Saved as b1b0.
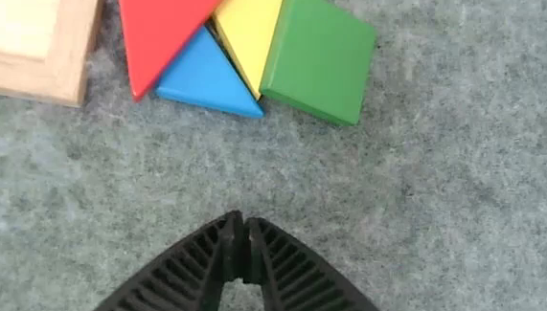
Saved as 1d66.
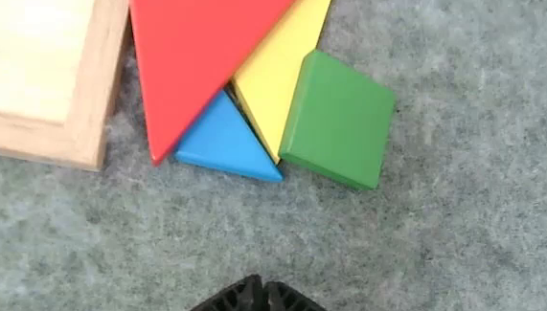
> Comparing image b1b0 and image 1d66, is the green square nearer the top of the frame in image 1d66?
no
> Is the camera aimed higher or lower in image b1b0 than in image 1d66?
lower
